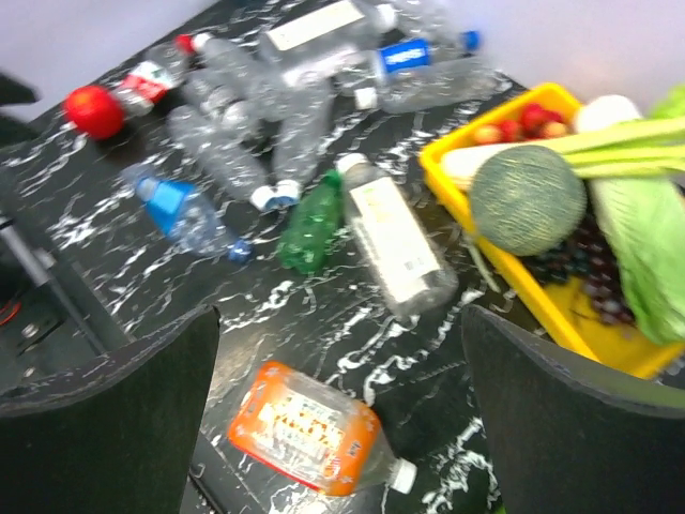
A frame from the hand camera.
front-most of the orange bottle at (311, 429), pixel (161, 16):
the orange bottle at (311, 429)
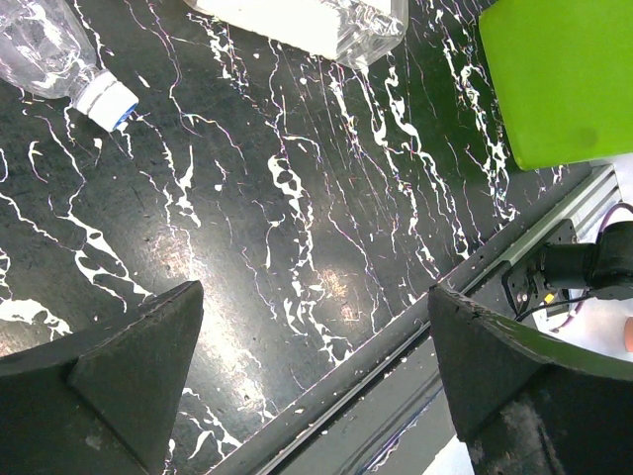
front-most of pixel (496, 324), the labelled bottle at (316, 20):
pixel (496, 324)
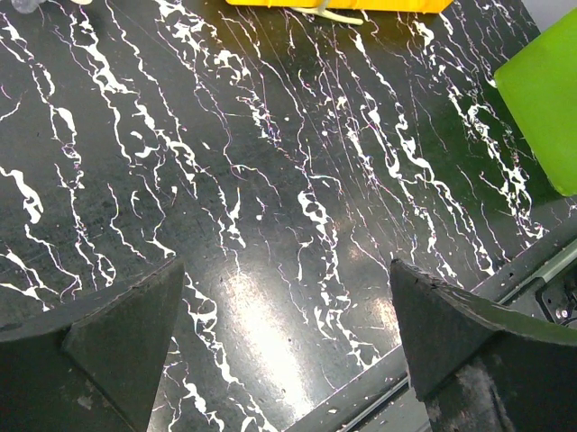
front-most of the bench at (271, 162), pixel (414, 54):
the bench at (271, 162)
